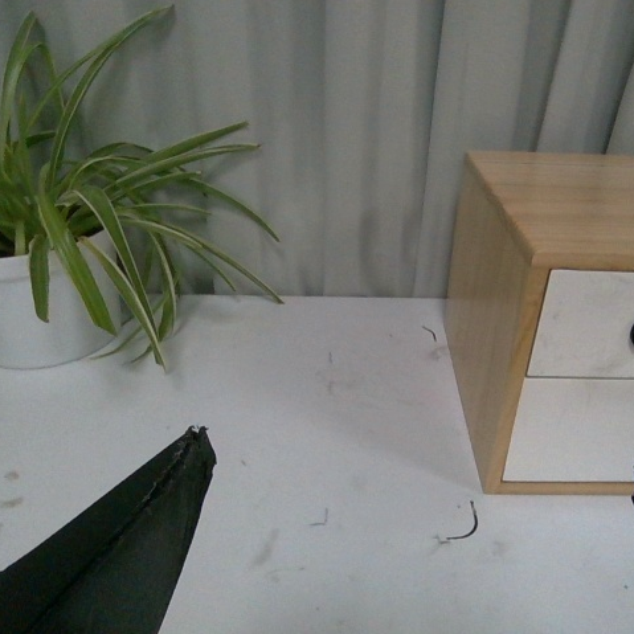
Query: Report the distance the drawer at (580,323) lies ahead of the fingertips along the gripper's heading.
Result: 0.214 meters.
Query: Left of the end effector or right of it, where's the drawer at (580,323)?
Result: Right.
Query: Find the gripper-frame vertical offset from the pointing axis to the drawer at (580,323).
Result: 0.098 meters down.
